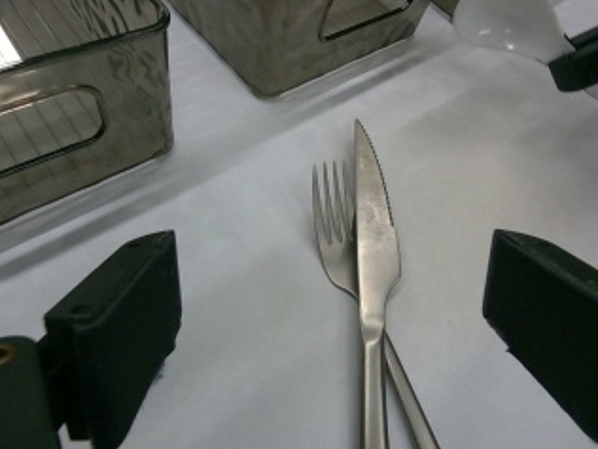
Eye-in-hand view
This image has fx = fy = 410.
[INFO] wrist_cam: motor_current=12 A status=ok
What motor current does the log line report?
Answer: The log line reports a motor current of 12 A.
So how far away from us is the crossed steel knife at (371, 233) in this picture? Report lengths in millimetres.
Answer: Seen from the camera, the crossed steel knife at (371, 233) lies at a depth of 202 millimeters.
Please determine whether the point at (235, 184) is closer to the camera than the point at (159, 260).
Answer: No.
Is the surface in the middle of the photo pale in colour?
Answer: Yes, the surface is pale.
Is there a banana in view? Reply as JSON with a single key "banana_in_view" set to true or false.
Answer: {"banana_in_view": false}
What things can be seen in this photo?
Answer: There is a fork, a knife, some see-through grey bins, a shiny white rounded object with a black part, and dark gripper jaws.
